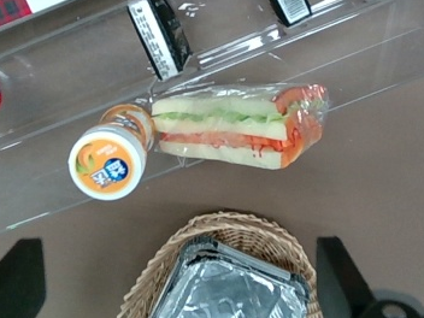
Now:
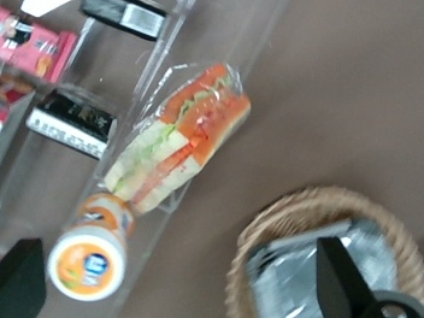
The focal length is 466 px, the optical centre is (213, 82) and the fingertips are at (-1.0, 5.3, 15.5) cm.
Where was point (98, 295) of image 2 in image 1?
[95, 195]
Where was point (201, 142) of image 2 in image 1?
[290, 147]
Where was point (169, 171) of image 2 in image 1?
[239, 145]
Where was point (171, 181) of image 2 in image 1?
[232, 154]
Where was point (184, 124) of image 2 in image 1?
[289, 122]
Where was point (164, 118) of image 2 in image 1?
[277, 105]
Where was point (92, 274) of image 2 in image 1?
[106, 174]
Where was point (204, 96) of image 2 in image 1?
[302, 106]
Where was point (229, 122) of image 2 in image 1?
[307, 142]
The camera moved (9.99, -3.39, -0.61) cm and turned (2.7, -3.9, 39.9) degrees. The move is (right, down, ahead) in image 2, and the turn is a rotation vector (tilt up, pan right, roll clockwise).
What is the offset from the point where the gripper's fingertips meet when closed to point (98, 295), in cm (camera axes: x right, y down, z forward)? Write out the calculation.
In image 1: (95, 195)
Lens distortion: small
Corrected for the turn = (95, 195) rotated by (-2.7, 3.9, -39.9) degrees = (232, 255)
Parallax in x = 232 - 98 = 134 px
Pixels from centre = 232 - 213 = 19 px
Depth = (focal length * move right - pixels from centre * move ahead) / parallax = (466 * 9.99 - 19 * (-0.61)) / 134 = (4655.34 - (-11.59)) / 134 = 4666.93 / 134 = 34.8 cm
Right of the camera ≈ -8.7 cm
Down from the camera ≈ 16.1 cm
From the fingertips = (right, down, depth) - fingertips = (-8.7, 16.1, 34.8) - (-1.0, 5.3, 15.5) = (-7.7, 10.8, 19.3) cm
If I closed now, would that point be between the fingertips? no
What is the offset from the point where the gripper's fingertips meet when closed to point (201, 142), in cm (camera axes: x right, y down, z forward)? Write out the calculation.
In image 1: (290, 147)
Lens distortion: small
Corrected for the turn = (290, 147) rotated by (-2.7, 3.9, -39.9) degrees = (353, 92)
Parallax in x = 353 - 201 = 152 px
Pixels from centre = 353 - 213 = 140 px
Depth = (focal length * move right - pixels from centre * move ahead) / parallax = (466 * 9.99 - 140 * (-0.61)) / 152 = (4655.34 - (-85.4)) / 152 = 4740.74 / 152 = 31.2 cm
Right of the camera = (x - centre x) * depth / focal length = (201 - 213) * 31.2 / 466 = -0.8 cm
Down from the camera = (y - centre y) * depth / focal length = (142 - 82) * 31.2 / 466 = 4.0 cm
From the fingertips = (right, down, depth) - fingertips = (-0.8, 4.0, 31.2) - (-1.0, 5.3, 15.5) = (0.2, -1.3, 15.7) cm
If I closed now, would that point be between the fingertips? no
